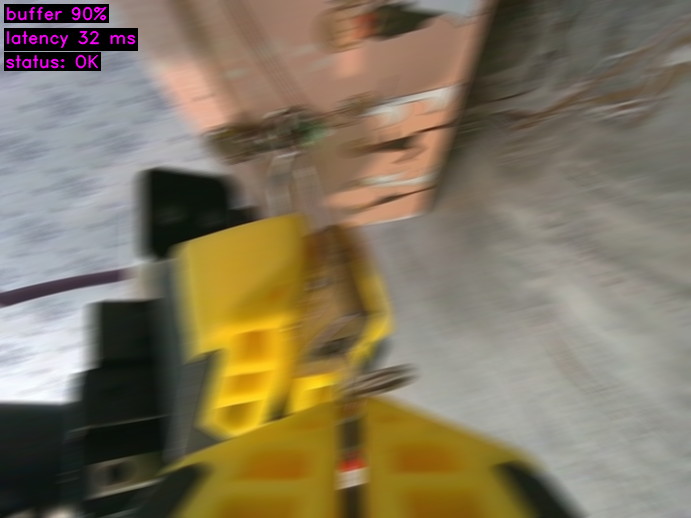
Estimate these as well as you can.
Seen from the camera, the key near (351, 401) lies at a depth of 93 millimetres.
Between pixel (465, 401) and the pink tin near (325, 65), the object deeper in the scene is pixel (465, 401).
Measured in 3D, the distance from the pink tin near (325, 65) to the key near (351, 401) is 84 millimetres.
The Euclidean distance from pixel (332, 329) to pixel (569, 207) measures 80 millimetres.
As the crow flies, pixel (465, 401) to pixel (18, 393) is 683 millimetres.
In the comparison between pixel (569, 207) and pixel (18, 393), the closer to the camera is pixel (569, 207).
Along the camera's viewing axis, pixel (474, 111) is 170 millimetres out.
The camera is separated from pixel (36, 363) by 612 millimetres.
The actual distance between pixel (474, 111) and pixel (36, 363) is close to 705 millimetres.
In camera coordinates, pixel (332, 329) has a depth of 93 millimetres.
